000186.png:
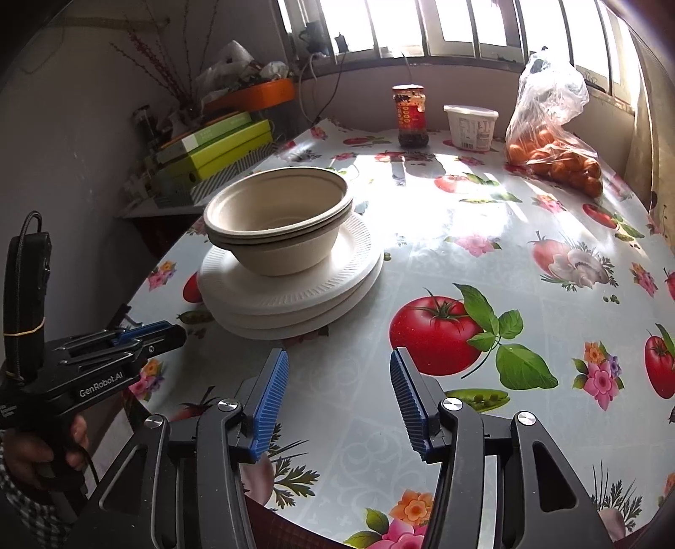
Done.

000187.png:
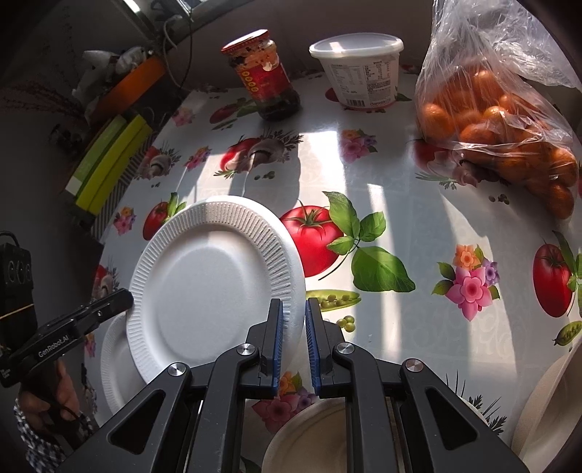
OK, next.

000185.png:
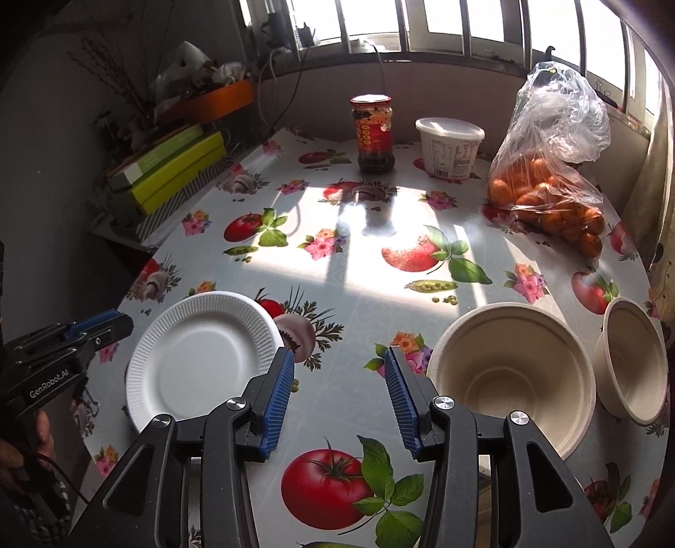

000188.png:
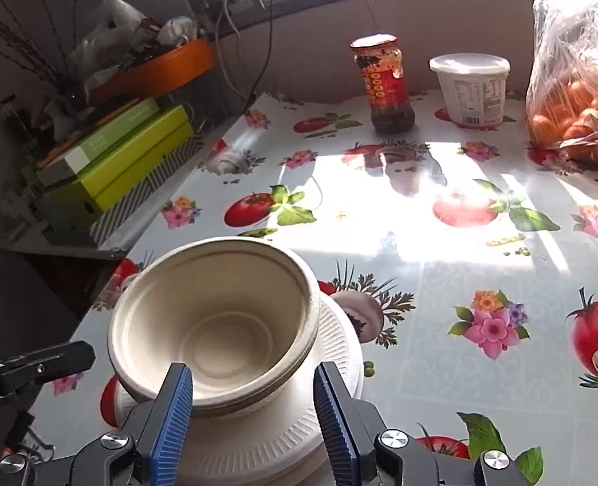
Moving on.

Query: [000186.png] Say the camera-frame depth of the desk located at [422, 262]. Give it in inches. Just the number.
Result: 8.8
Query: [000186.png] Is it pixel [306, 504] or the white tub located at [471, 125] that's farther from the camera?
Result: white tub located at [471, 125]
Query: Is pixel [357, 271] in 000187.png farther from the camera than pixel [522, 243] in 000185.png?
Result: No
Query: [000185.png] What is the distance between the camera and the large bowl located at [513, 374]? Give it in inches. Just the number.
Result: 6.7
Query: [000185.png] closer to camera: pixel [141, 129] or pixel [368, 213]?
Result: pixel [368, 213]
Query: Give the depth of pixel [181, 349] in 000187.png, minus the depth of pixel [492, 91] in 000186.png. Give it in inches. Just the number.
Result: -11.3
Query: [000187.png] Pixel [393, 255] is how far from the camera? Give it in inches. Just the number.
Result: 6.2
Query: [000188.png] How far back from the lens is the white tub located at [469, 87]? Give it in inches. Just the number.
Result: 15.6
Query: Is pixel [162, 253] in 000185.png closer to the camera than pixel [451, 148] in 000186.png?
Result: Yes
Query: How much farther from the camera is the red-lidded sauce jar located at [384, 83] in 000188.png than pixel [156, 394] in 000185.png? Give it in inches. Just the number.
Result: 9.2
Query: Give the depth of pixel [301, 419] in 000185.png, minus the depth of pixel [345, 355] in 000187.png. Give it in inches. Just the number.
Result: 4.4
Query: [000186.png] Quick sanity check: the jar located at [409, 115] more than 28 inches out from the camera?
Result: No
